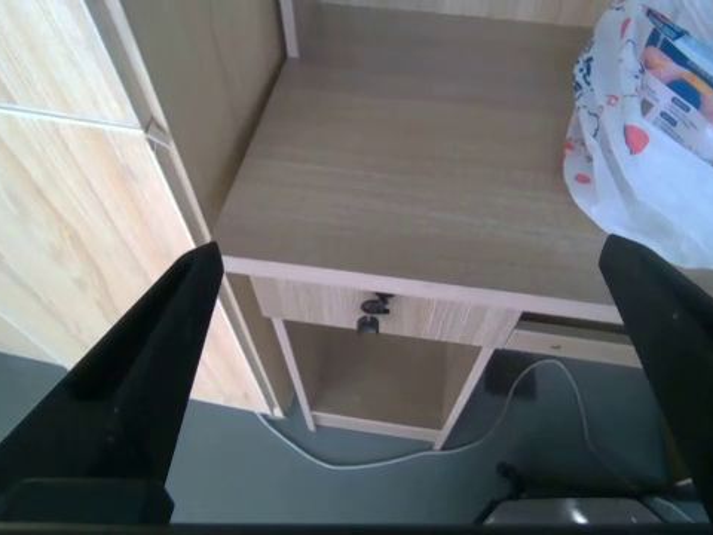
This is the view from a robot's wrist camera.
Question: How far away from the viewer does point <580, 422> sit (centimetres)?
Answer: The depth is 106.8 cm.

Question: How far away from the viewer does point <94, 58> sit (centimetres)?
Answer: The depth is 35.3 cm.

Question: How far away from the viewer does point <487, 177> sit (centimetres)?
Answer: The depth is 53.0 cm.

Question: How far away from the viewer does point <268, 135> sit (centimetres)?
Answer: The depth is 56.2 cm.

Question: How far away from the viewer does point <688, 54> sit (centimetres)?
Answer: The depth is 41.9 cm.

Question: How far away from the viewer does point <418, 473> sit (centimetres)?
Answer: The depth is 101.9 cm.

